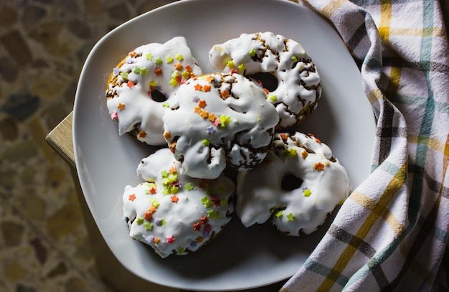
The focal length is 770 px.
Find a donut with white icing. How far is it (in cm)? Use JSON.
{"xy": [218, 125], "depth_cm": 55.6}
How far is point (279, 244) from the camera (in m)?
0.632
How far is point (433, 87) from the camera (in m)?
0.634
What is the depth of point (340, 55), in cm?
66.2
